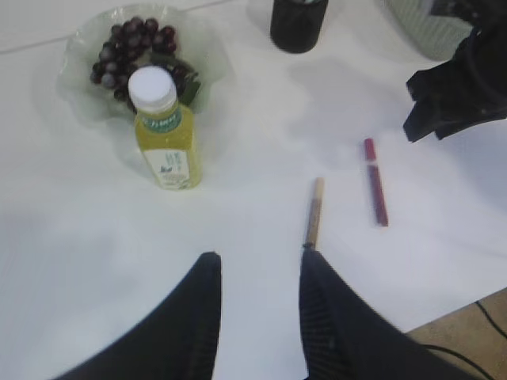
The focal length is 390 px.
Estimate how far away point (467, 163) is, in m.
0.565
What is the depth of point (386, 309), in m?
0.481
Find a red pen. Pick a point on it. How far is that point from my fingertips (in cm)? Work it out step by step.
Where the fingertips would meet: at (261, 279), depth ~ 12.0 cm
Red pen: at (374, 173), depth ~ 54.4 cm
Forward = object depth - fingertip depth = 54.4 - 12.0 = 42.4 cm
Right of the fingertips ~ 16.5 cm
Down from the fingertips ~ -3.6 cm
Straight-line distance = sqrt(forward**2 + right**2 + down**2) = sqrt(42.4**2 + 16.5**2 + (-3.6)**2) = 45.6 cm
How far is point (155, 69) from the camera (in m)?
0.355
